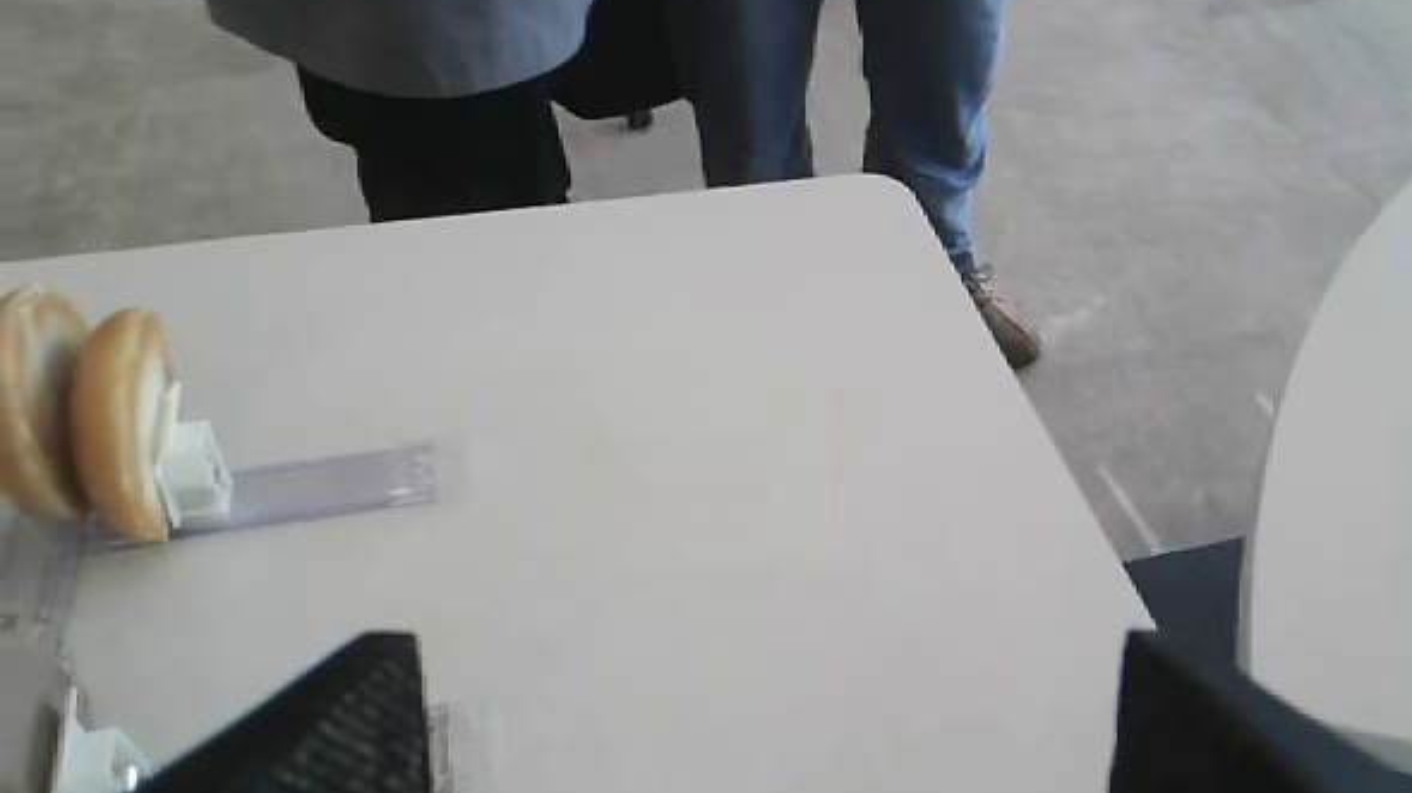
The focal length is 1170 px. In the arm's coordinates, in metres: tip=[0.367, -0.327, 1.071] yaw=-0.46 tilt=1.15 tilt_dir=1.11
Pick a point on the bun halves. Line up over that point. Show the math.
Bun halves: at (85, 422)
Going straight down, the gripper lands: below the image
Gap right in the image ≈ -0.260 m
Gap up in the image ≈ 0.261 m
Image right, in the arm's axes = (cos(yaw), sin(yaw)) = (cos(-0.46), sin(-0.46)) = (0.896, -0.444)
Image up, in the arm's axes = (-sin(yaw), cos(yaw)) = (0.444, 0.896)
Move = gap right × image right + gap up × image up = -0.260 × (0.896, -0.444) + 0.261 × (0.444, 0.896) = (-0.117, 0.349) m
Goal = tip + move = (0.367, -0.327) + (-0.117, 0.349) = (0.250, 0.022) m
Distance to move = √((-0.117)² + 0.349²) = 0.368 m
Already lined up (within 0.02 m)? 0.368 ≥ 0.02, so no
